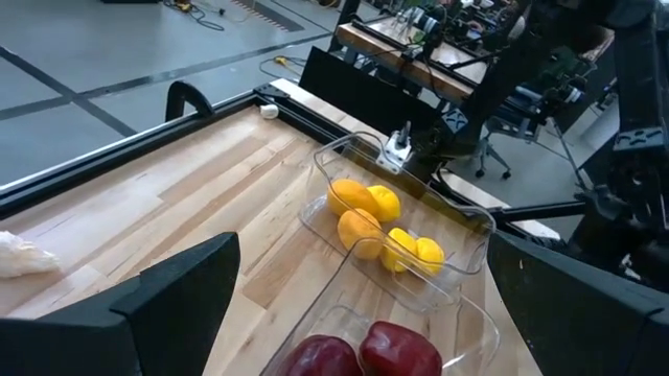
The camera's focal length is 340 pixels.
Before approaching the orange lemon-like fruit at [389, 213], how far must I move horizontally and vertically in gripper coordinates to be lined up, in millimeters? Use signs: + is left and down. -71, 160
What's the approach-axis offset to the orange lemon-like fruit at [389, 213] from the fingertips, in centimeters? 39.4
